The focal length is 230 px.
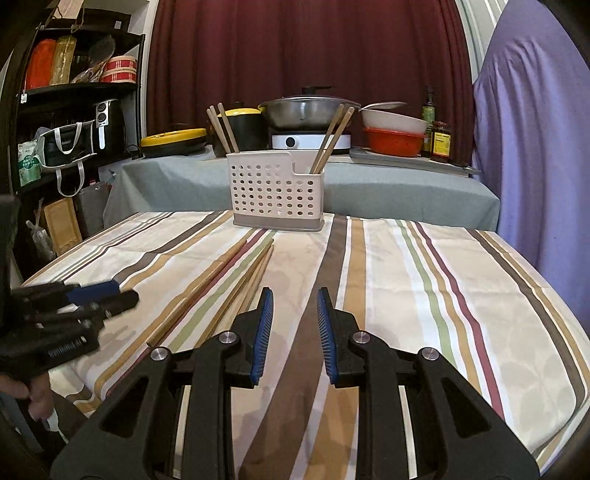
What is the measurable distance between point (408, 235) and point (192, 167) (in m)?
0.653

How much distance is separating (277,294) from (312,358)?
0.097 m

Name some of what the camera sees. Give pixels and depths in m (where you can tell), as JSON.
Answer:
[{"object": "dark shelf", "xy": [74, 111]}, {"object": "white perforated utensil holder", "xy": [277, 188], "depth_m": 0.409}, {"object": "cooker", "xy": [310, 111], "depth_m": 0.547}, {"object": "grey-covered table", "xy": [406, 196], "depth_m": 0.505}]

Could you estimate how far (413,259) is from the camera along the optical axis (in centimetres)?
31.8

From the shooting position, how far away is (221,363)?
6.4 cm

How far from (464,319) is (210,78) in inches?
54.32

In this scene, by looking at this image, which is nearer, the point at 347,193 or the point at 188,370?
the point at 188,370

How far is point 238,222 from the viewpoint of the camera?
0.464 meters

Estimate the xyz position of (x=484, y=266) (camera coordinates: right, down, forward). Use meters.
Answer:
(0.315, 0.047, 0.279)

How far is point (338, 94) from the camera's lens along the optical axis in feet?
2.925

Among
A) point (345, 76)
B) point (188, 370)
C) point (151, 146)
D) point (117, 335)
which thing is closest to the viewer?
point (188, 370)

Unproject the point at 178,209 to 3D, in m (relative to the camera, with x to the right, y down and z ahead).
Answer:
(-0.394, -0.098, 0.691)

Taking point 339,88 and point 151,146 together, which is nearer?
point 151,146

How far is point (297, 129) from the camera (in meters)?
0.600

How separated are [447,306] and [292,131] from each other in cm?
57.4

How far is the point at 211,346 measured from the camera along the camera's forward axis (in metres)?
0.072

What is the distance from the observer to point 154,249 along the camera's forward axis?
368mm

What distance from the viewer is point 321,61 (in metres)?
0.819
